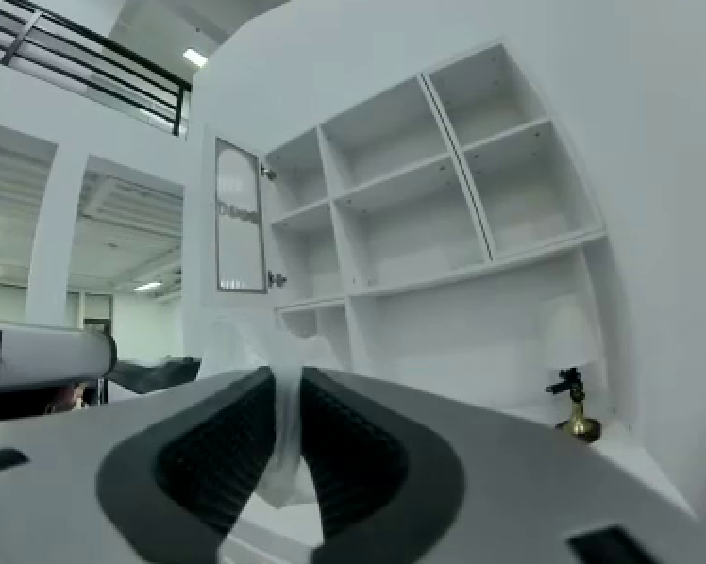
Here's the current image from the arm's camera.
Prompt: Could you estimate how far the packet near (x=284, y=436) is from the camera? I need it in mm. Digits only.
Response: 109

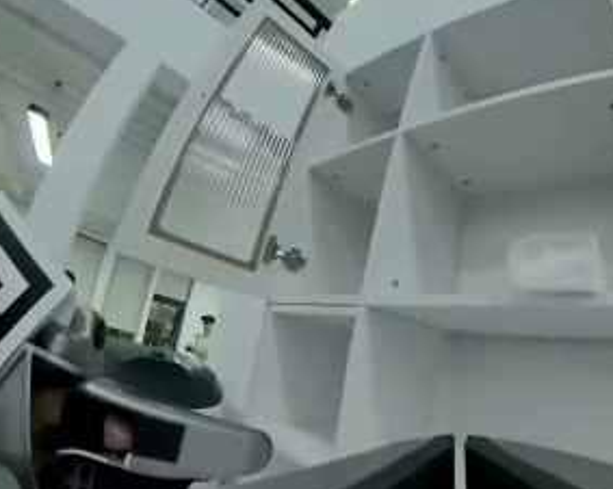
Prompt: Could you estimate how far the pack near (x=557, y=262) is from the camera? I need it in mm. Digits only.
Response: 251

